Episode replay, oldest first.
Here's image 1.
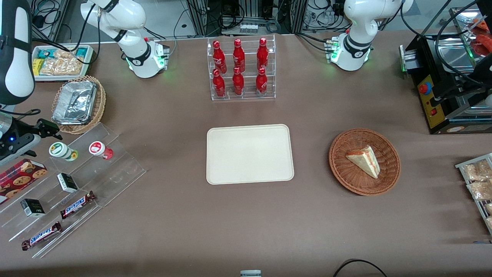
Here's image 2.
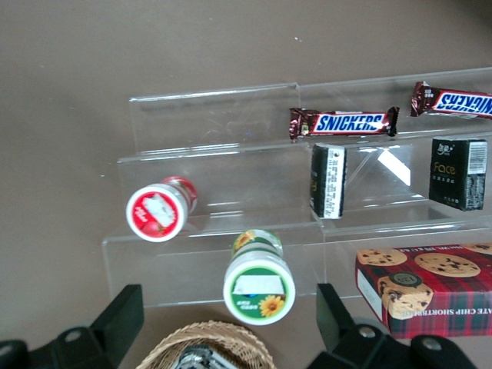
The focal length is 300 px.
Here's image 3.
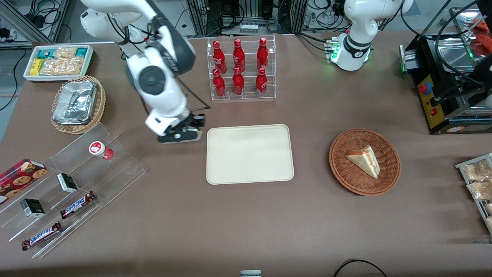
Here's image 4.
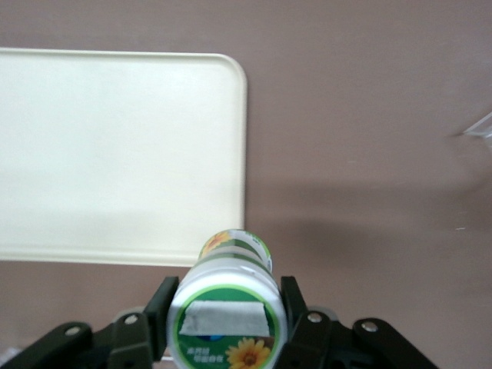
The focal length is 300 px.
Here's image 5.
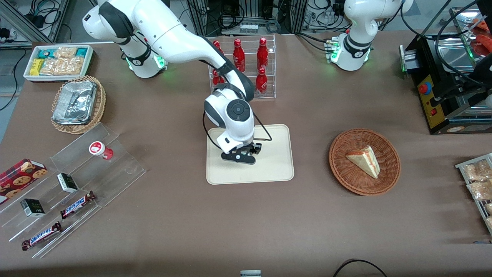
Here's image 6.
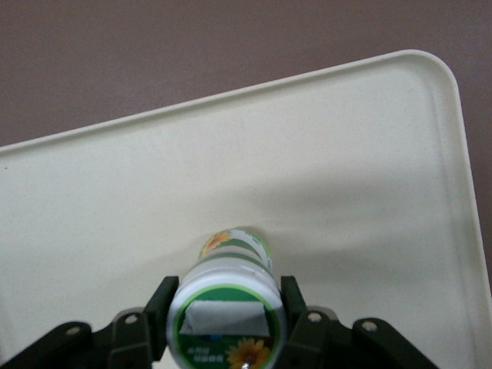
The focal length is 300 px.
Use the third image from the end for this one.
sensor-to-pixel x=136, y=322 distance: 103 millimeters
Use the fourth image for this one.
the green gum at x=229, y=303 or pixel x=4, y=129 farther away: pixel x=4, y=129
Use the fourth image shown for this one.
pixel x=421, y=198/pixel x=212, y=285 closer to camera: pixel x=212, y=285
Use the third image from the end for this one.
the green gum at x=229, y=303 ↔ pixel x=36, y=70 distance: 390 millimeters
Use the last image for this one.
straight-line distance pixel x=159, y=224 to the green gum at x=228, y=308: 117 millimeters
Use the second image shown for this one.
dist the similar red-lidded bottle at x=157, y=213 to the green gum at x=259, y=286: 120 millimeters
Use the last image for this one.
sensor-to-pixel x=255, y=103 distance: 216 millimeters
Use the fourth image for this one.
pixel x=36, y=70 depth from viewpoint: 357 millimeters
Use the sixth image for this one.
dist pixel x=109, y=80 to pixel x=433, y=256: 276 millimeters
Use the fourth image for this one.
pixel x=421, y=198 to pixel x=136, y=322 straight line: 385 millimeters
